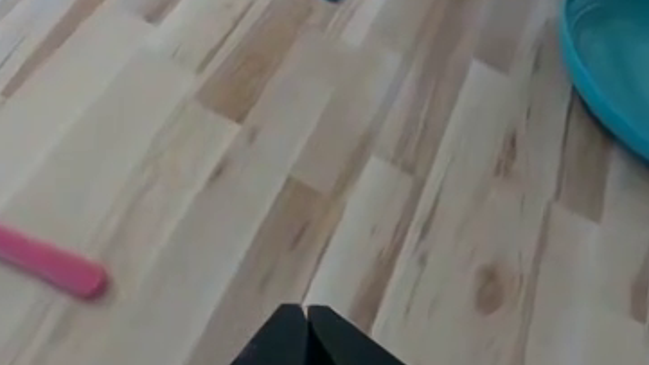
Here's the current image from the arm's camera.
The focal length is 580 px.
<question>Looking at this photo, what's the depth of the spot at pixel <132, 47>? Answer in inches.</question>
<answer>~15.7 inches</answer>
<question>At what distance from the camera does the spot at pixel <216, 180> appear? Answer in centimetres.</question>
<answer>~36.4 centimetres</answer>
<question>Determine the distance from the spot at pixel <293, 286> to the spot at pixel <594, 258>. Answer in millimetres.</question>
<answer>~225 millimetres</answer>
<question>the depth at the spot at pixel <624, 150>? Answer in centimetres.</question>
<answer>~50.1 centimetres</answer>
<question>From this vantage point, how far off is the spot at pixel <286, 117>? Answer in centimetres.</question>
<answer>~40.8 centimetres</answer>
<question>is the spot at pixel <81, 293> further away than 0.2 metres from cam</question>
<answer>yes</answer>
